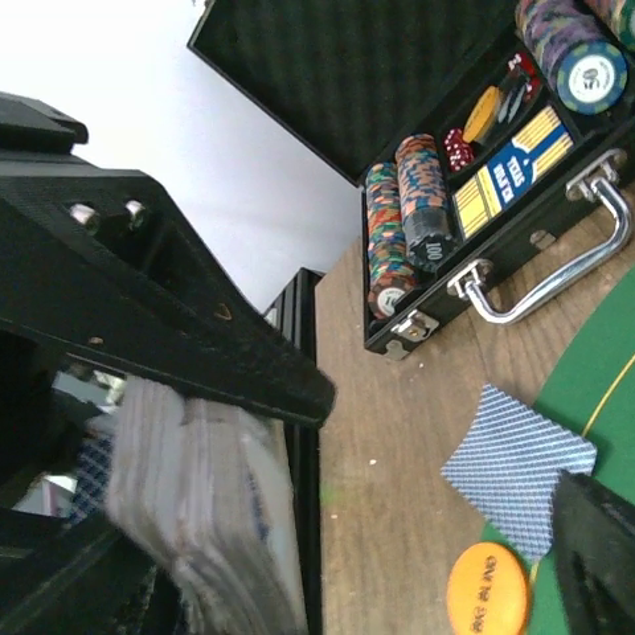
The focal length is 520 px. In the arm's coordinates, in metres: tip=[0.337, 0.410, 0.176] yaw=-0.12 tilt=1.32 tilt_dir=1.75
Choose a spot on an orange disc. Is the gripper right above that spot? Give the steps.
Orange disc: at (487, 585)
Spot straight below the gripper: (373, 503)
Offset right in the image ≈ -0.101 m (measured parallel to the ground, though from here the point appears right of the landing spot)
Offset up in the image ≈ 0.034 m (measured parallel to the ground, though from here the point appears below the landing spot)
Image right, in the arm's axes = (cos(yaw), sin(yaw)) = (cos(-0.12), sin(-0.12)) = (0.993, -0.120)
Image up, in the arm's axes = (-sin(yaw), cos(yaw)) = (0.120, 0.993)
Move = offset right * image right + offset up * image up = -0.101 * (0.993, -0.120) + 0.034 * (0.120, 0.993) = (-0.096, 0.046) m
New position = tip + move = (0.337, 0.410) + (-0.096, 0.046) = (0.241, 0.456) m
Distance to move = sqrt((-0.096)^2 + 0.046^2) = 0.106 m
Lined up (within 0.02 m)? 0.106 >= 0.02, so no
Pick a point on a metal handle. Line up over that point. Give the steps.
Metal handle: at (468, 283)
Spot straight below the gripper: (373, 503)
Offset right in the image ≈ -0.063 m (measured parallel to the ground, though from here the point appears right of the landing spot)
Offset up in the image ≈ 0.199 m
Image right, in the arm's axes = (cos(yaw), sin(yaw)) = (cos(-0.12), sin(-0.12)) = (0.993, -0.120)
Image up, in the arm's axes = (-sin(yaw), cos(yaw)) = (0.120, 0.993)
Move = offset right * image right + offset up * image up = -0.063 * (0.993, -0.120) + 0.199 * (0.120, 0.993) = (-0.039, 0.205) m
New position = tip + move = (0.337, 0.410) + (-0.039, 0.205) = (0.298, 0.615) m
Distance to move = sqrt((-0.039)^2 + 0.205^2) = 0.209 m
Already lined up (within 0.02 m)? 0.209 >= 0.02, so no
